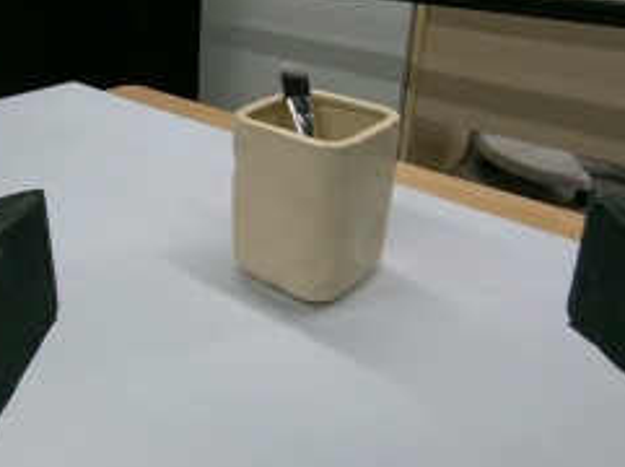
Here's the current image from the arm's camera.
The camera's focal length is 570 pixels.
Prompt: Edge to edge, how wide is the cup?
Response: 93 mm

Prompt: The length of the cup is what?
Response: 134 mm

